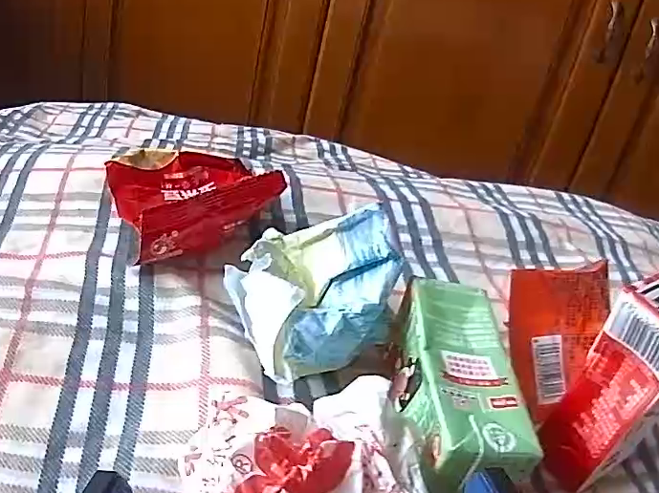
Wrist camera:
Would you mind estimating how wide the red snack wrapper at (x=186, y=199) is?
Answer:
0.081 m
how far between the red snack wrapper at (x=186, y=199) and the green carton at (x=457, y=389)
Answer:
0.152 m
